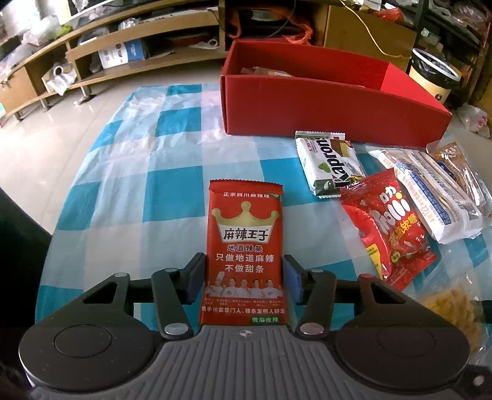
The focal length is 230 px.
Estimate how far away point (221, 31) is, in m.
0.680
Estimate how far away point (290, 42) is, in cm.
71.8
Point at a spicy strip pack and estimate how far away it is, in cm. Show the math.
Pixel: (245, 255)
Edges: (206, 252), (282, 253)
Span in the image = √((282 − 206)² + (253 − 252)²) = 76 px
Real span ≈ 5.1 cm
Distance from the camera = focal length × real span / span in the image = 230 × 5.1 / 76 = 15.4 cm
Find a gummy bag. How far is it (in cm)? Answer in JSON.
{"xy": [387, 227], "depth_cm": 16.4}
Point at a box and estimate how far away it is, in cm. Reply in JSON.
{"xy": [332, 113], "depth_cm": 21.0}
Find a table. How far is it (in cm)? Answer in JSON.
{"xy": [172, 160], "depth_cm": 21.9}
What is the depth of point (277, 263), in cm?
14.9
